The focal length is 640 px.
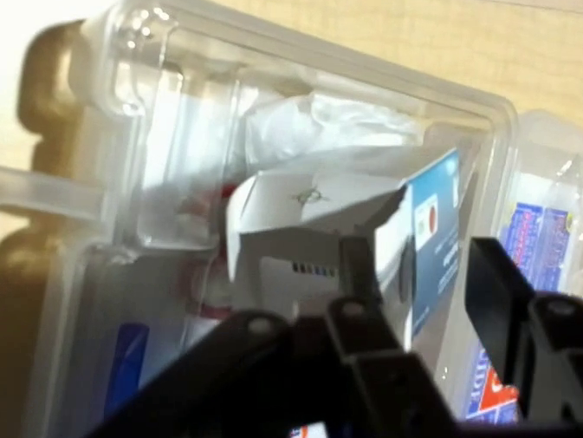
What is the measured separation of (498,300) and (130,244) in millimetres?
136

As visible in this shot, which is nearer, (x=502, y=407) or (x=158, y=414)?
(x=158, y=414)

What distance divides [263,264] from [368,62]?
128 millimetres

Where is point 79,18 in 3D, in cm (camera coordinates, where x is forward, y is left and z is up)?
(21.4, 7.1, 6.7)

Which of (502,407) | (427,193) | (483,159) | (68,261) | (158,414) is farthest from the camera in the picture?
(502,407)

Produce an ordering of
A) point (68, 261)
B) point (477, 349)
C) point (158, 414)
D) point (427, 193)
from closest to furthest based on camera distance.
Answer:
point (158, 414), point (427, 193), point (68, 261), point (477, 349)

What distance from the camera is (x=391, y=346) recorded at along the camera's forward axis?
4.47 inches

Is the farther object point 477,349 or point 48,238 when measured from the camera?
point 477,349

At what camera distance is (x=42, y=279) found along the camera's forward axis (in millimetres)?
223

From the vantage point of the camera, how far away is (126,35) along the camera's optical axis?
18.6 cm

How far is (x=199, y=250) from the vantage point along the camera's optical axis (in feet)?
0.780

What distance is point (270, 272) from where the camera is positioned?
0.188 metres

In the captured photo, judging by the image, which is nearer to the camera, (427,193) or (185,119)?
(427,193)

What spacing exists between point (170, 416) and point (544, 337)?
0.224 feet

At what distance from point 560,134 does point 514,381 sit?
0.260m

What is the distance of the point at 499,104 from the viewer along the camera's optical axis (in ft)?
1.066

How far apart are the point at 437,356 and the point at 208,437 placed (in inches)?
8.86

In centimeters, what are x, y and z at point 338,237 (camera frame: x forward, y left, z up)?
(17.5, -1.3, -0.5)

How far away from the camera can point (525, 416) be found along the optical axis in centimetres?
13.1

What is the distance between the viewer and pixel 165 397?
0.328 feet

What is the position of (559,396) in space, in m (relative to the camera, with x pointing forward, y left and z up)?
(0.105, -0.044, -0.029)

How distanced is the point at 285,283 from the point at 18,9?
0.122 m

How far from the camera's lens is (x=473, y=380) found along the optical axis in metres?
0.330
